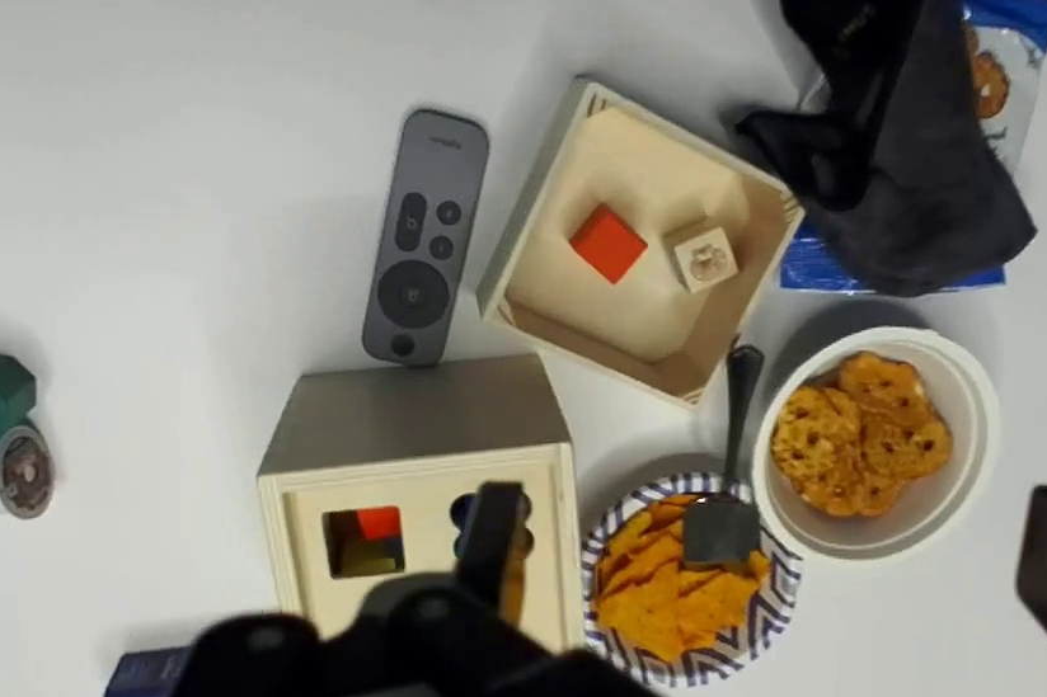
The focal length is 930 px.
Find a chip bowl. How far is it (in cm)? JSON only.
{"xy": [778, 602], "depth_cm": 60.3}
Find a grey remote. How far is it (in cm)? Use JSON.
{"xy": [425, 235], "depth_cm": 51.6}
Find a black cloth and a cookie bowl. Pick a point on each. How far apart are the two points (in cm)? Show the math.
Black cloth: at (918, 192), depth ≈ 50.4 cm
Cookie bowl: at (976, 457), depth ≈ 56.7 cm
Offset across the image ≈ 15.8 cm
Depth offset = 56.7 − 50.4 = 6.3 cm
Distance = √(offset across the image² + depth offset²) = √(15.8² + 6.3²) = 17.0 cm
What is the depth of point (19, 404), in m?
0.487
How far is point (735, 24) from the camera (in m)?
0.510
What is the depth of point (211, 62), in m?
0.473
